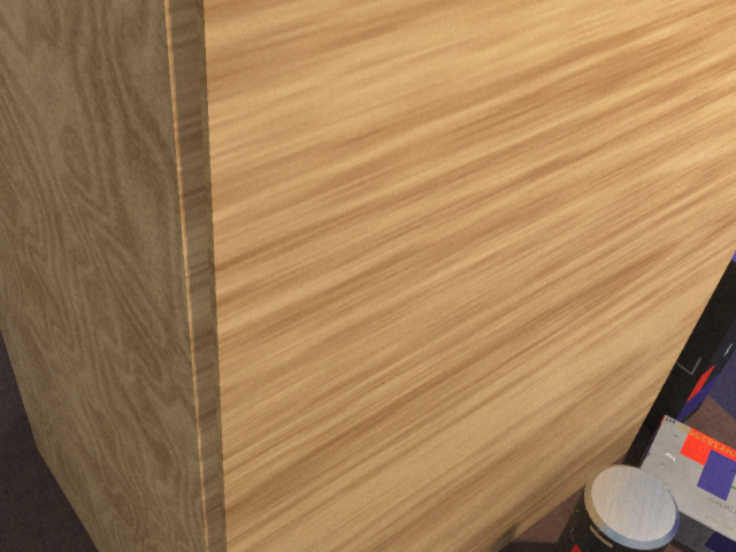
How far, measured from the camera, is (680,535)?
697 millimetres

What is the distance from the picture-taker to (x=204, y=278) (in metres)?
0.26

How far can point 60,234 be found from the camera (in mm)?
351

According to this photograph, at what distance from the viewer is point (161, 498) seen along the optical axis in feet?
1.30

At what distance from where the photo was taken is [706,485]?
0.70 meters

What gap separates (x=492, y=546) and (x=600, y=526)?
0.12m

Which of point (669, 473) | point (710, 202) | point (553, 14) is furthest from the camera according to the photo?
point (669, 473)

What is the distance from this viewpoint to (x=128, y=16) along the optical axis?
208 mm

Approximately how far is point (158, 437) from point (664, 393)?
52.8 centimetres

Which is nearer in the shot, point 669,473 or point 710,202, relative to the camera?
point 710,202

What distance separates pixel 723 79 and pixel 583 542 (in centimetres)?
33.8

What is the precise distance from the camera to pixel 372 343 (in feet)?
1.11

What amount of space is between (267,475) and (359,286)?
97 millimetres

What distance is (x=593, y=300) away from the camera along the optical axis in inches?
18.53

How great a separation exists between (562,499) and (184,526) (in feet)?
1.39

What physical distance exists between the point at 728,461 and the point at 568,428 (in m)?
0.21

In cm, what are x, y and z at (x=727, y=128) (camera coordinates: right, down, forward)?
(18.7, -7.7, 44.1)

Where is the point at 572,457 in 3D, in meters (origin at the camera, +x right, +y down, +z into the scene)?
(0.156, 0.139, 0.649)

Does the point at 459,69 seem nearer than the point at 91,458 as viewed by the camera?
Yes

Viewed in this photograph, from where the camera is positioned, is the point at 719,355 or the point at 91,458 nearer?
the point at 91,458

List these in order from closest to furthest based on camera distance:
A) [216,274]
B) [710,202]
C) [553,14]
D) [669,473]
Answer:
[216,274] → [553,14] → [710,202] → [669,473]

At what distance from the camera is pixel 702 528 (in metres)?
0.68

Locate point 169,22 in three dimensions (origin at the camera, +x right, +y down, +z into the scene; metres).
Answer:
(-0.045, -0.058, 0.193)
